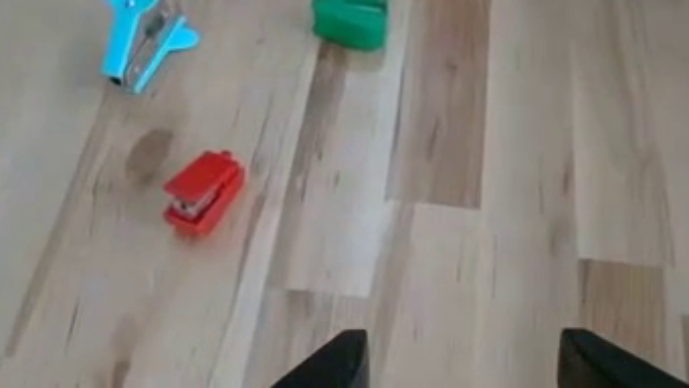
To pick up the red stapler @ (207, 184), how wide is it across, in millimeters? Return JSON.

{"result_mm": 24}

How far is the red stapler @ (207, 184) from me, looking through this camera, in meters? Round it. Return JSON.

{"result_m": 0.27}

